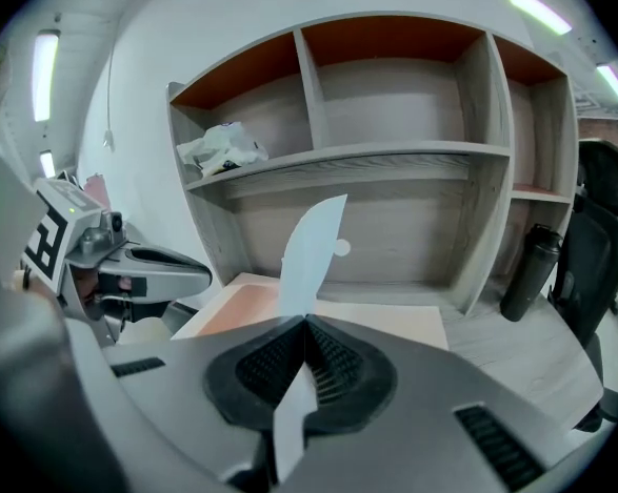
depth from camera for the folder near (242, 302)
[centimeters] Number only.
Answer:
36.4
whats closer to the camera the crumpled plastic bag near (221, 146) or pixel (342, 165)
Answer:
crumpled plastic bag near (221, 146)
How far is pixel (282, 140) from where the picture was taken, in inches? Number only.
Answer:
12.6
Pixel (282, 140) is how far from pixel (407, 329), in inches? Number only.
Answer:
19.4
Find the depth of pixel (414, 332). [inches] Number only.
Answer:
10.5
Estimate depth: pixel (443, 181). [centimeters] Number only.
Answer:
26.2
